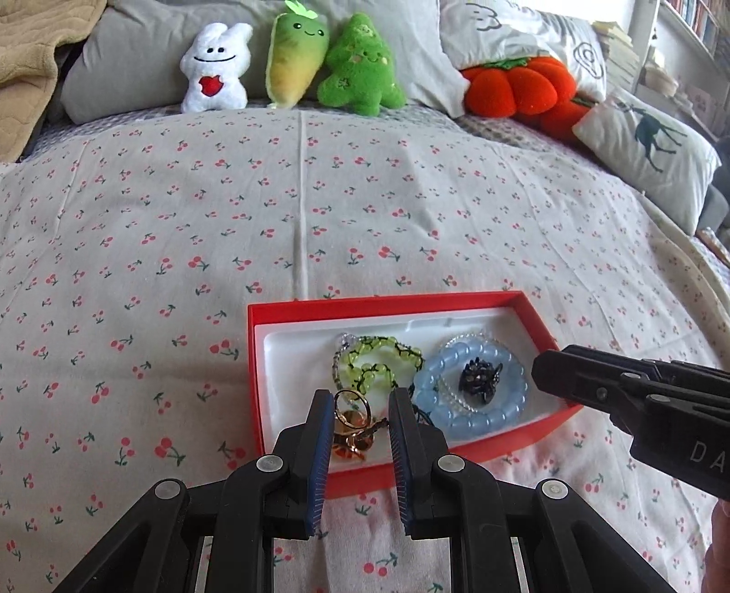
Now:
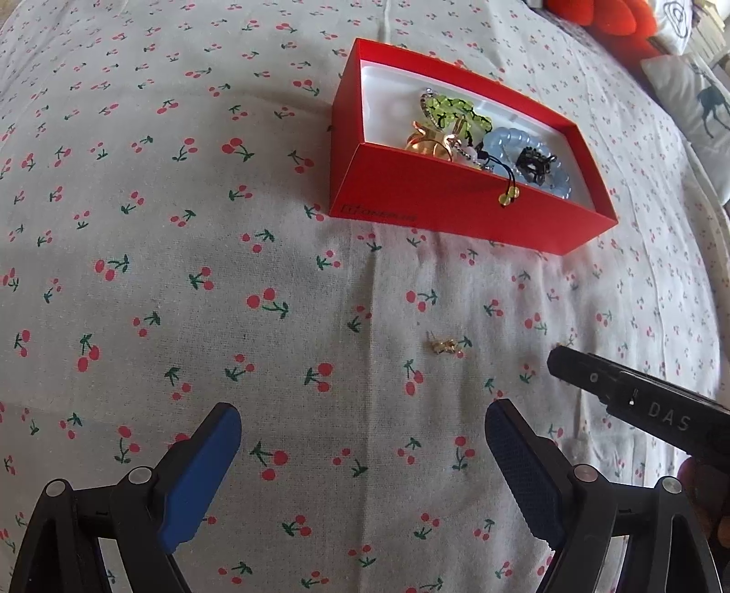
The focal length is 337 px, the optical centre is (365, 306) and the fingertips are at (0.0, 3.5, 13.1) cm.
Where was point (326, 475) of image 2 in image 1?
out of view
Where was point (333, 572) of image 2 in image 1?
out of view
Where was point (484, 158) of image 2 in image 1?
[415, 412]
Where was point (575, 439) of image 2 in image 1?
out of view
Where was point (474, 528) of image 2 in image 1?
out of view
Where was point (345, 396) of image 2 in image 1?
out of view
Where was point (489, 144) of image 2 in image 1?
[421, 386]
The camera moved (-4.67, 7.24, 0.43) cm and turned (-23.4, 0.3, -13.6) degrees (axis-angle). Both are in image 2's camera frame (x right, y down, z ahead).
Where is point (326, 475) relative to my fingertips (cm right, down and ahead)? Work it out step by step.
Same point in image 1: out of view, so can't triangulate
Estimated depth ~ 12.9 cm
Right of the camera ~ -1.7 cm
Down from the camera ~ 7.1 cm
From the fingertips = (right, down, depth) - fingertips = (-1.7, 7.1, 12.9) - (0.0, 3.5, 13.1) = (-1.7, 3.6, -0.2) cm
Is that point where the fingertips would close? no
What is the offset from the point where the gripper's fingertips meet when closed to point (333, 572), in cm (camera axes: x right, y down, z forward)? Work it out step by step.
Same point in image 1: out of view, so can't triangulate
Estimated depth ~ 11.3 cm
Right of the camera ~ -1.4 cm
Down from the camera ~ 11.7 cm
From the fingertips = (right, down, depth) - fingertips = (-1.4, 11.7, 11.3) - (0.0, 3.5, 13.1) = (-1.4, 8.2, -1.8) cm
Is that point where the fingertips would close? no
